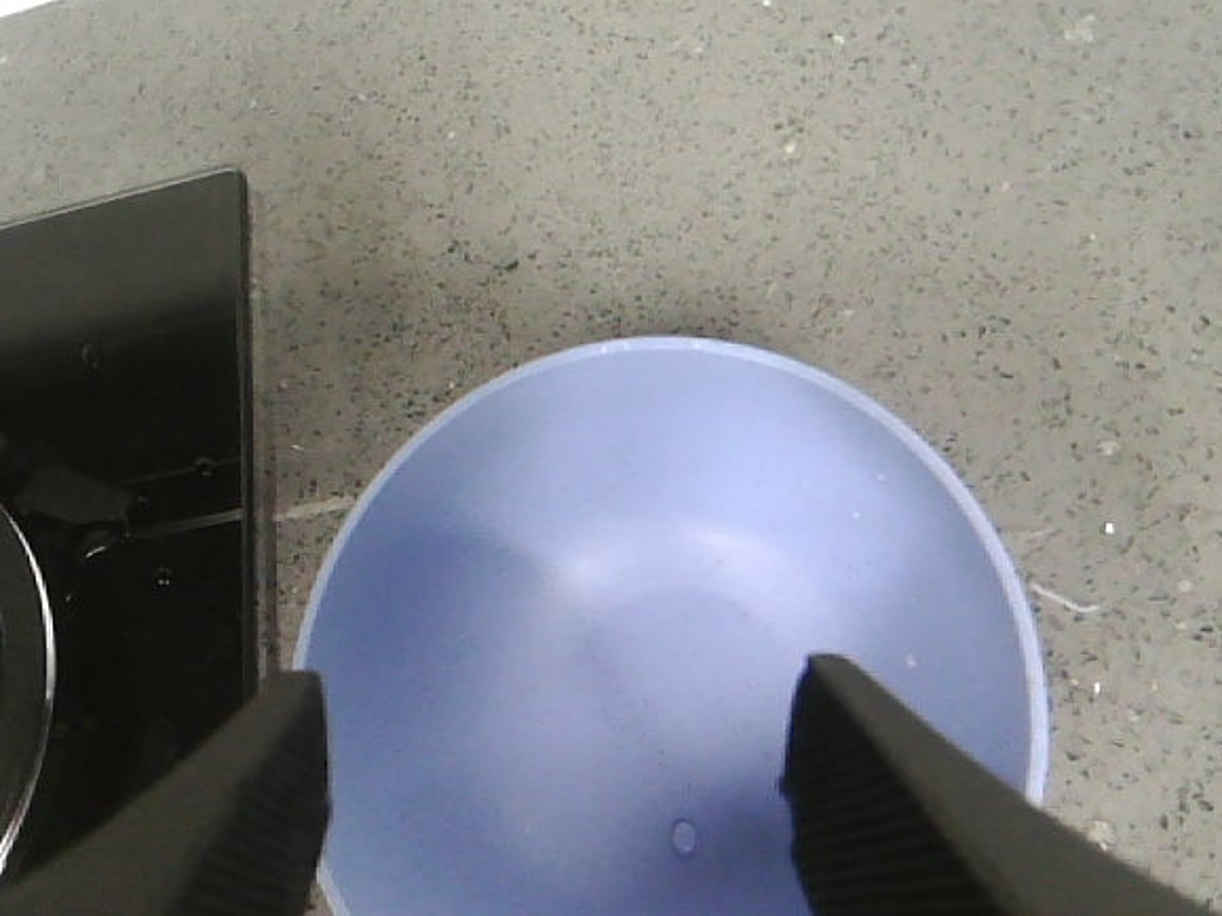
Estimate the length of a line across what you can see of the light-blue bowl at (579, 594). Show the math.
True size ≈ 14.9 cm
Opposite edges: (300, 661), (1039, 661)
Apparent size = 1039 - 300 = 739 px
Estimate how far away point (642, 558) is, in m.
0.280
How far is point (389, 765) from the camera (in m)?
0.241
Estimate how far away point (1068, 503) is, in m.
0.267
